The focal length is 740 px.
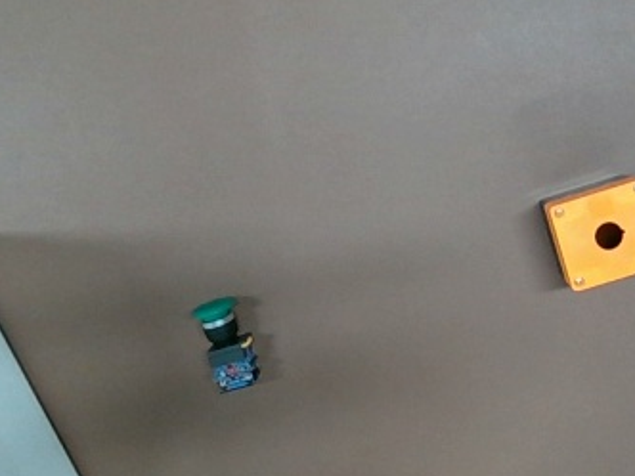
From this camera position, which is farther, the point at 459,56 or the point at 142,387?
the point at 142,387

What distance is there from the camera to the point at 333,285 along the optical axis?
0.664 metres

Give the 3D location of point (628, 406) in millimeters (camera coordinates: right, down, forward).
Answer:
(281, 152, 640)

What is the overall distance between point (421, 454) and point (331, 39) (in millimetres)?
381

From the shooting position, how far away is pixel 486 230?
0.636 metres

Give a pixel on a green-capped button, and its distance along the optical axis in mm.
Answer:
[224, 341], 663 mm

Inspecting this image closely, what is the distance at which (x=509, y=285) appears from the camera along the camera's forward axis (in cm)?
64.0

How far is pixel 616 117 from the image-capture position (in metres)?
0.604

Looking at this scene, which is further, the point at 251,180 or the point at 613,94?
the point at 251,180

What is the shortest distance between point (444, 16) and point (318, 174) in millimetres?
172

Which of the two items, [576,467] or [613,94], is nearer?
[613,94]

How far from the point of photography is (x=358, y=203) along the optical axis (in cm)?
65.0

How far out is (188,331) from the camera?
0.691 metres

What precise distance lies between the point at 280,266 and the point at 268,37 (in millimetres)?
199

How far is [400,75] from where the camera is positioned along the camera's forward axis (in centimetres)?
62.8

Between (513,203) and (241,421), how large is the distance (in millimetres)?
319

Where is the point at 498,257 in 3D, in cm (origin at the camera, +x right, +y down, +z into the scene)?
(15.9, 1.7, 63.8)

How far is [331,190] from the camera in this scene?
65.1 centimetres
